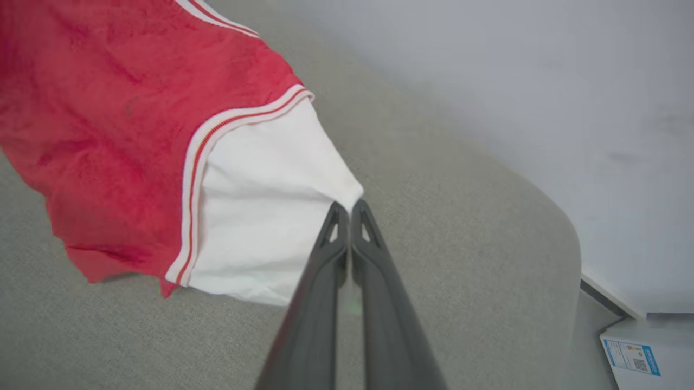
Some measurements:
How far would I have to move to get from the blue label at (634, 352) to point (123, 19) in a straight line in inches? Leave out the unit. -> 46.1
Point (123, 19) and the blue label at (634, 352): which of them is farther from the lens? -> blue label at (634, 352)
Find the distance between point (613, 29) and the camera. Report lengths in inches. Leave out the unit. -> 12.7
How much depth separates point (144, 302) from point (562, 202) in inches? Leave out the unit. -> 13.0
Which is closer to where the photo was taken from, point (558, 84) or point (113, 283)? -> point (113, 283)
What's the depth of point (571, 124) in this frame in inches? Leave out the unit. -> 17.2
distance from point (144, 302) to point (558, 84) in inches? Leave out the unit. -> 23.9
how far apart point (571, 124) and point (113, 283)
Report lengths in inches. Leave out the unit. -> 25.8
